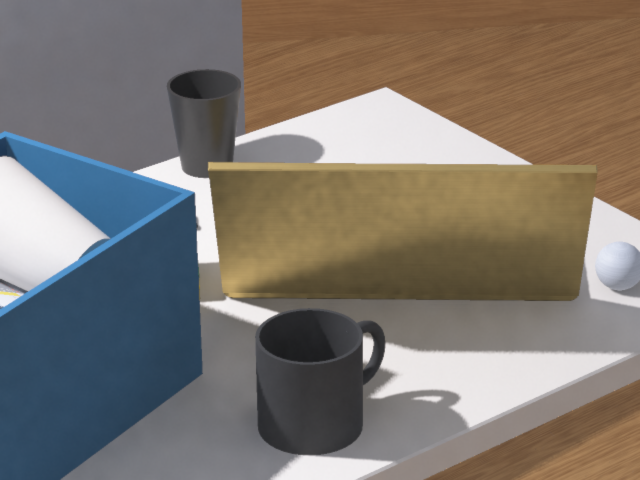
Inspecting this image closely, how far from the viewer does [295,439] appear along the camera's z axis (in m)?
1.668

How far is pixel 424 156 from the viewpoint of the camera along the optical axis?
83.69 inches

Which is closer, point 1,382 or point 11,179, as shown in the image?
point 1,382

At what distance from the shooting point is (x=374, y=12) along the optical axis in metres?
4.624

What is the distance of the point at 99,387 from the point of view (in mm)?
1659

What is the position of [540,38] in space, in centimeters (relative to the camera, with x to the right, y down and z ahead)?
(47.5, -43.4, 462.5)

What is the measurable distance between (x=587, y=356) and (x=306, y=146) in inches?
18.29

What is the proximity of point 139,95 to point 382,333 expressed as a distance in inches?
31.18

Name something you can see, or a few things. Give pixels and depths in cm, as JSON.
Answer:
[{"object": "cup", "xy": [204, 117], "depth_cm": 204.8}, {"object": "ball", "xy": [618, 265], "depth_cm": 186.6}]

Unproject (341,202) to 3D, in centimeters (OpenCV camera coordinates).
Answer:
(1.8, -3.1, 175.5)

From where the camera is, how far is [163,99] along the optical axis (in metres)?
2.455

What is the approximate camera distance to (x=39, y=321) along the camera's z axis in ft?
5.156

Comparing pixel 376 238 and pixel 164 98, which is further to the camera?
pixel 164 98

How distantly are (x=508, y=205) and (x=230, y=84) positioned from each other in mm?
433

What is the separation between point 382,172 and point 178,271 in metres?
0.181

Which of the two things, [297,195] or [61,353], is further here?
[297,195]

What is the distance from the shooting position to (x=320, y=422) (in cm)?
166.0

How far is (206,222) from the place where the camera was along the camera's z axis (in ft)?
6.593
